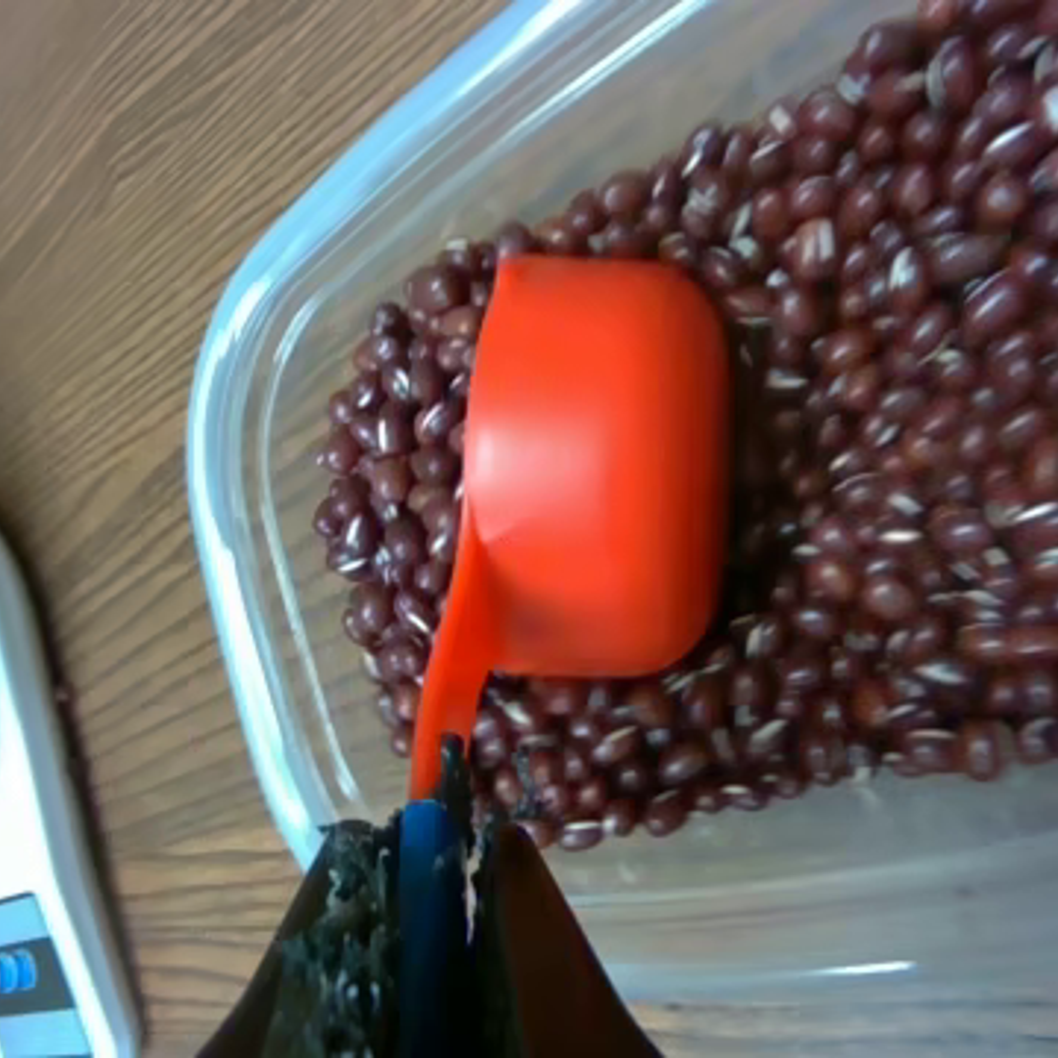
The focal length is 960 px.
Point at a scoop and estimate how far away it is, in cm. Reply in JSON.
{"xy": [598, 427], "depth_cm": 11.7}
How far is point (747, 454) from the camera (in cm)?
13.0
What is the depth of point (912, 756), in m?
0.115
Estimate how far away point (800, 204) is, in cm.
12.8
